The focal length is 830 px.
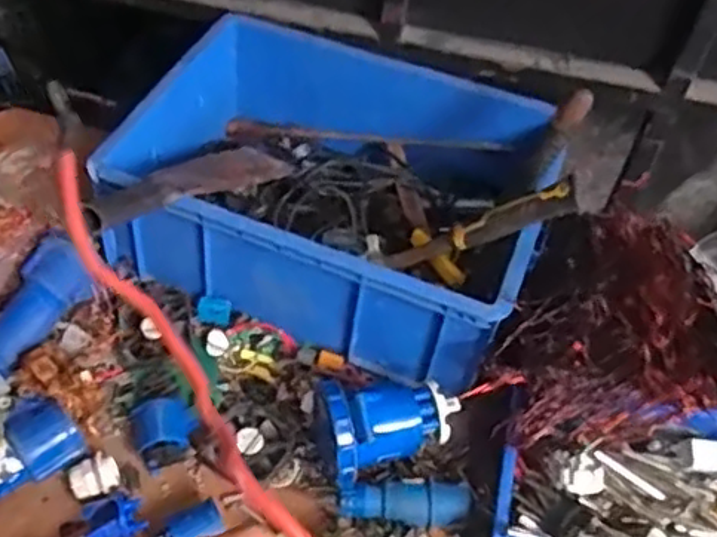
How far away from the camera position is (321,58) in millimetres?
1117

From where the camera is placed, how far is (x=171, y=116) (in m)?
1.003

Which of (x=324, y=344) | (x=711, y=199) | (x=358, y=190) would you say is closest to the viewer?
(x=324, y=344)

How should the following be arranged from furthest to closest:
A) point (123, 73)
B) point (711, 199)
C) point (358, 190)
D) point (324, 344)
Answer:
point (123, 73) > point (711, 199) > point (358, 190) > point (324, 344)

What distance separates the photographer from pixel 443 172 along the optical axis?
1098mm

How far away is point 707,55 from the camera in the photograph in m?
1.047

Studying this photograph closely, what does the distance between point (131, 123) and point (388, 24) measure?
367 millimetres

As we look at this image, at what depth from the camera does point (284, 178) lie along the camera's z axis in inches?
40.84

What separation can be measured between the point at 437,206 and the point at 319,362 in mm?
282

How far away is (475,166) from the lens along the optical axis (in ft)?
3.554

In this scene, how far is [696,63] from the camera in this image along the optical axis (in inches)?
41.53

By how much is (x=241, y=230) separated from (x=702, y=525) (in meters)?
0.531

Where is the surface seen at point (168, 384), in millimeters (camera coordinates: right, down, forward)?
(-209, 128, 898)

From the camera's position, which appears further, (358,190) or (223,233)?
(358,190)

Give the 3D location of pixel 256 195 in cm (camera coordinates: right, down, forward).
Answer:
(-12.9, -9.2, 103.1)

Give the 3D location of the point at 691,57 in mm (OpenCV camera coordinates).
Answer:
(411, -263, 1050)

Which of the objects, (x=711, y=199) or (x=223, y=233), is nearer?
(x=223, y=233)

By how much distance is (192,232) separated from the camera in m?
0.894

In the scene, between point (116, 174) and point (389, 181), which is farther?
point (389, 181)

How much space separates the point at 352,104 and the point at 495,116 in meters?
0.199

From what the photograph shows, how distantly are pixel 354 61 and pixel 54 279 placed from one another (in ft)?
1.600

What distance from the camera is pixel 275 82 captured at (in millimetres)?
1145

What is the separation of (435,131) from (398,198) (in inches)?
4.84
